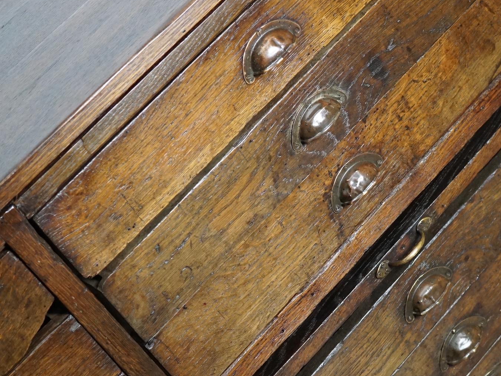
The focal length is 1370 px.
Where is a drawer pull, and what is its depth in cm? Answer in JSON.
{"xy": [268, 48], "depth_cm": 155.2}
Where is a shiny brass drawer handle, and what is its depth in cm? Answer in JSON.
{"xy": [316, 117], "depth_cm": 161.0}
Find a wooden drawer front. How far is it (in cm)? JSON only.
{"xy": [295, 180], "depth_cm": 162.7}
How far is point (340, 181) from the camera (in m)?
1.668
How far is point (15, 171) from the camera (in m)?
1.410
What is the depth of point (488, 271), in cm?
185.0
